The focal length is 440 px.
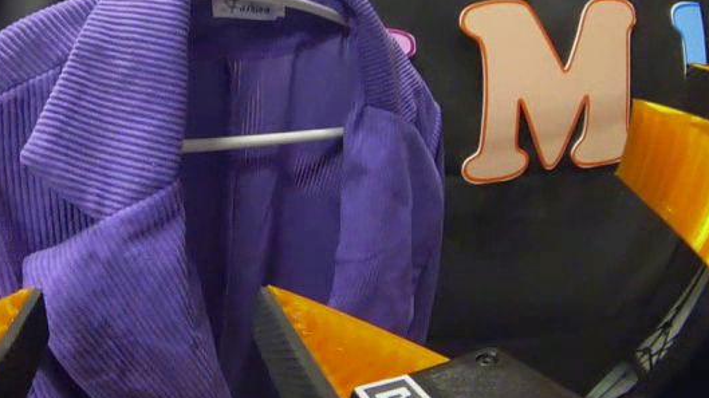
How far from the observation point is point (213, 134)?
0.802 feet

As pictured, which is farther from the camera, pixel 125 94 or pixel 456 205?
pixel 456 205

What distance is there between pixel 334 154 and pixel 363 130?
0.109 feet

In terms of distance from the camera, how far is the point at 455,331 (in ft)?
2.530

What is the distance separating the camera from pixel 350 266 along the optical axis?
28.7 cm

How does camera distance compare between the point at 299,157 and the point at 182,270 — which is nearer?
the point at 182,270

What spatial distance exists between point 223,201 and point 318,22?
151mm

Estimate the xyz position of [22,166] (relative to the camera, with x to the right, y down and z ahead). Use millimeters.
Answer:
(-132, -9, 134)

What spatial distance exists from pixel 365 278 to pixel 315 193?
0.077 meters

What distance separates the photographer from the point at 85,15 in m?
0.142

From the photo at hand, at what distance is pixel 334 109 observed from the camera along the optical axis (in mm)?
278

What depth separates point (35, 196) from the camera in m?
0.141

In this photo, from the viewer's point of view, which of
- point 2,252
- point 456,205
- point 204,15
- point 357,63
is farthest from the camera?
point 456,205

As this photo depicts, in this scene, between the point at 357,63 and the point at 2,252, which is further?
the point at 357,63

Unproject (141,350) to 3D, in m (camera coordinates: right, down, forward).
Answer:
(-0.077, 0.076, 0.153)

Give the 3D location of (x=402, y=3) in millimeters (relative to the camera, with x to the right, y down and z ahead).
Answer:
(90, -298, 559)

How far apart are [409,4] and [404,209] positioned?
0.409 meters

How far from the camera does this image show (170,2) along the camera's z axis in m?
0.149

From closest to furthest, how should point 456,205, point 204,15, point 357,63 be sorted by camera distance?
point 204,15 → point 357,63 → point 456,205

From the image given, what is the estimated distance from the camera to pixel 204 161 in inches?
10.17

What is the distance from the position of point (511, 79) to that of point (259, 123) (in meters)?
0.437

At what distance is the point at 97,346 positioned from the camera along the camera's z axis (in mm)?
142

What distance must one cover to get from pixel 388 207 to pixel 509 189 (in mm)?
432
